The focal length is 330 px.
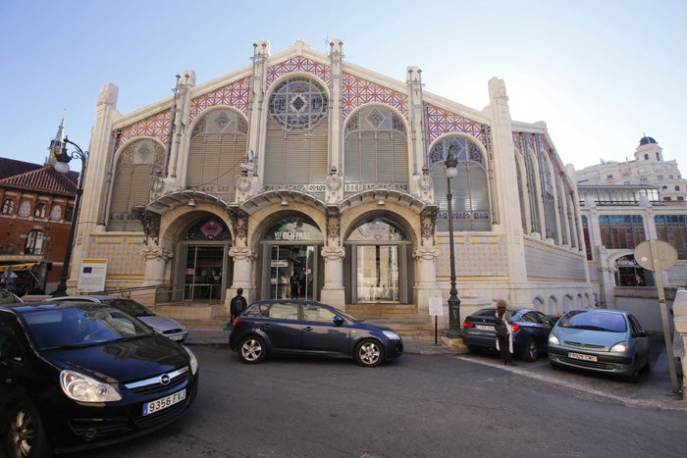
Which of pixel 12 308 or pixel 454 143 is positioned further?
pixel 454 143

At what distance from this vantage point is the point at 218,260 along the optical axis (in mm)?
17953

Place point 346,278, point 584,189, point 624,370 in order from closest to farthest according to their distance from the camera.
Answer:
point 624,370
point 346,278
point 584,189

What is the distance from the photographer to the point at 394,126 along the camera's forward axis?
1811 cm

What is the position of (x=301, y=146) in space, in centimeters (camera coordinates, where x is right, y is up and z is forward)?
(-225, 445, 1805)

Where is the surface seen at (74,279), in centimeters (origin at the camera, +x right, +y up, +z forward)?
(-1410, -267, 1748)

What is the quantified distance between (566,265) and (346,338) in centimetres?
2172

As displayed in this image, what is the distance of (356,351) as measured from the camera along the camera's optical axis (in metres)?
7.79

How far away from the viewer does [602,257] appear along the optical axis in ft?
129

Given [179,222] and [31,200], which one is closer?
[179,222]

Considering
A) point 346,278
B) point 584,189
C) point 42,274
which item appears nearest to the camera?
point 346,278

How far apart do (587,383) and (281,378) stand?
633cm

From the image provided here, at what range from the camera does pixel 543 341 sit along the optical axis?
9820mm

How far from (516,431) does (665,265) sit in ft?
16.8

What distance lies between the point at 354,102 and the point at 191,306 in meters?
13.2

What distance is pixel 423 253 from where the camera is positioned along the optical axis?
1600 centimetres

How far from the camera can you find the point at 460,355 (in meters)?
9.61

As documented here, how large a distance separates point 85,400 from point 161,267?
1530 centimetres

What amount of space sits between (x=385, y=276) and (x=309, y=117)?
9576 millimetres

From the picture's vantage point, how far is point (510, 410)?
16.8 feet

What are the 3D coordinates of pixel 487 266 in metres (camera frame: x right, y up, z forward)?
(7.09, -1.84, 16.48)

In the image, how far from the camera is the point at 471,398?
18.5ft
